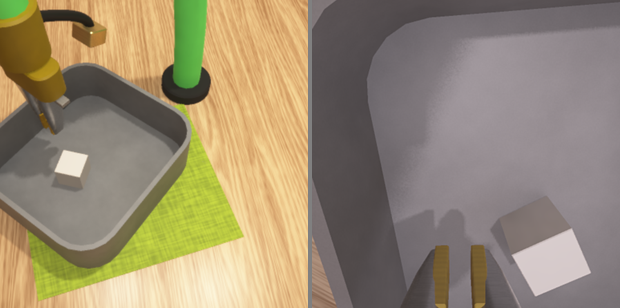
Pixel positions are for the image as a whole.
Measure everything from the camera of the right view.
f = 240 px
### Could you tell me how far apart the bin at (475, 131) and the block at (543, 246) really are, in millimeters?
About 83 mm.

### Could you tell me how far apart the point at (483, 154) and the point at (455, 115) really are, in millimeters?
About 34 mm.

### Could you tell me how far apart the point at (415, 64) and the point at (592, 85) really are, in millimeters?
About 112 mm.

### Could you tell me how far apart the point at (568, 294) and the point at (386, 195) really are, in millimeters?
About 182 mm.

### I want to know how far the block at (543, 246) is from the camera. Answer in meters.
Approximately 0.150 m.

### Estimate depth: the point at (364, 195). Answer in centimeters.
It's 13.3 cm away.

